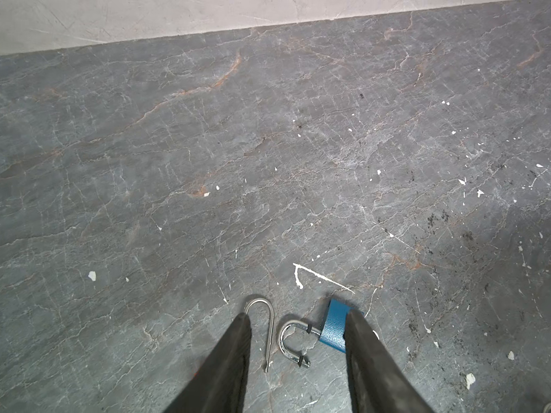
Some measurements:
If you want to line up with the blue padlock, is it a left or a right move? Answer: Easy: right.
Would the hand remain short of the blue padlock following a 30 millimetres forward move along its axis? Answer: yes
